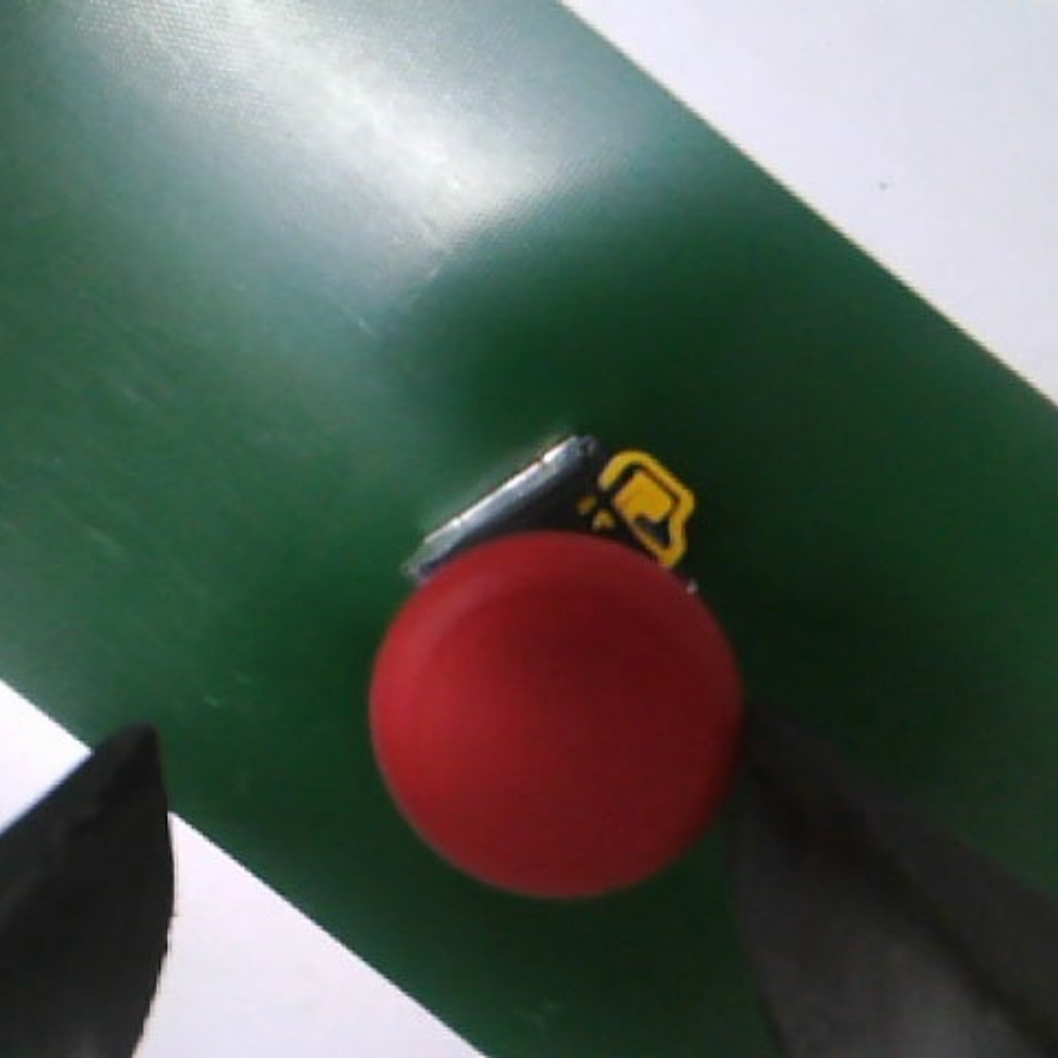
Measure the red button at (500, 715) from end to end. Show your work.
True span: about 3.9 cm
Edge pixels: (371, 715), (739, 715)
Span in the image = 739 - 371 = 368 px
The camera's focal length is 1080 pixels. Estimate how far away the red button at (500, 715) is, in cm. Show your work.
Distance from the camera = focal length * true span / span in the image = 1080 * 3.9 / 368 = 11.4 cm
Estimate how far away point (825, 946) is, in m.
0.091
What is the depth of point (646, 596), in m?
0.115
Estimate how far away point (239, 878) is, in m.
0.277
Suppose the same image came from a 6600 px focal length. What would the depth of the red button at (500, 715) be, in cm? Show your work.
Distance from the camera = focal length * true span / span in the image = 6600 * 3.9 / 368 = 69.9 cm
